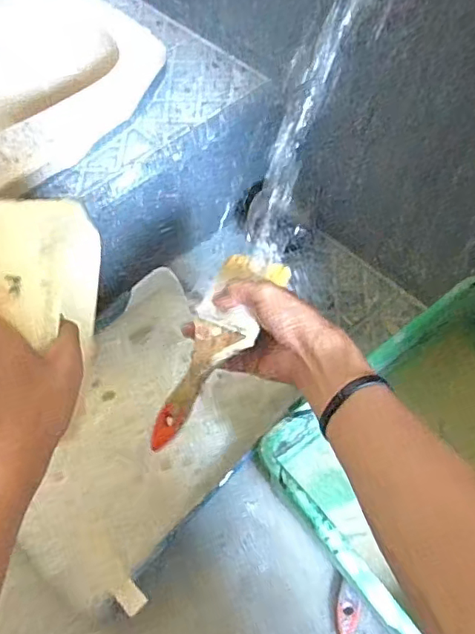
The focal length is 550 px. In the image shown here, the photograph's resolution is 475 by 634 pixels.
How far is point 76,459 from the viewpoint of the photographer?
2.105ft

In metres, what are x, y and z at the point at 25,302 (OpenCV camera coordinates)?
(-0.158, -0.011, 0.407)

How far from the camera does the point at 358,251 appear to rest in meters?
0.862

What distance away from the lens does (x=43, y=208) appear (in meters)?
0.414

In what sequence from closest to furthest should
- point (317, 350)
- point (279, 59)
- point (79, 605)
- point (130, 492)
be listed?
point (317, 350) → point (79, 605) → point (130, 492) → point (279, 59)

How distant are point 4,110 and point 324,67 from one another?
48.3 cm

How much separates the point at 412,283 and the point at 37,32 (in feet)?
2.237

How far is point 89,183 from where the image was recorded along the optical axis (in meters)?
0.707

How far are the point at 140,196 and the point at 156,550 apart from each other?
0.445 m

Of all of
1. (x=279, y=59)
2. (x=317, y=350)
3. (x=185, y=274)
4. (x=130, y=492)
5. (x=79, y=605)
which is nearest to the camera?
(x=317, y=350)

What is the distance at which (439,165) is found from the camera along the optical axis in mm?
693

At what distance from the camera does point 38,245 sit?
0.409 meters

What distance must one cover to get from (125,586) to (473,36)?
670 millimetres

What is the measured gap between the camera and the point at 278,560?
631 mm

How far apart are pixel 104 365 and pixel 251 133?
15.33 inches

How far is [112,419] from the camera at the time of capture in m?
0.673

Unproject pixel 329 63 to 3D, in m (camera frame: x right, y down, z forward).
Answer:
(0.115, -0.319, 0.710)

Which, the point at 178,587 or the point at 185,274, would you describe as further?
the point at 185,274

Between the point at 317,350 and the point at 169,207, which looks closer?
the point at 317,350

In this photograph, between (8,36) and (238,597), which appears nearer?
(238,597)

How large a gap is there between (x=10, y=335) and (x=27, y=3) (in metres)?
0.683

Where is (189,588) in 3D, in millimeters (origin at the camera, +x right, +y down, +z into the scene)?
(-55, 310, 617)

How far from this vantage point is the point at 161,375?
71.5cm
